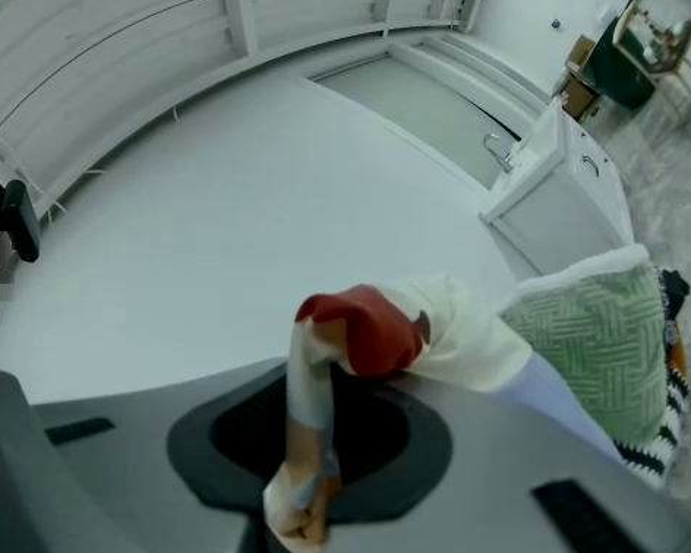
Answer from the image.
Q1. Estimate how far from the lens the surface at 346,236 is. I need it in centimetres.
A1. Approximately 82.5 centimetres

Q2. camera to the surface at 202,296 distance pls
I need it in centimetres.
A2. Approximately 68.9 centimetres

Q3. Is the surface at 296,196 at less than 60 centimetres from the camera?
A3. No

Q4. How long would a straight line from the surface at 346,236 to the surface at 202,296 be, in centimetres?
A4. Approximately 57.2 centimetres

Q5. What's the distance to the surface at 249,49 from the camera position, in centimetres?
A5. Approximately 91.9 centimetres

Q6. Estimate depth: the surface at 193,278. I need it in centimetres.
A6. Approximately 70.1 centimetres

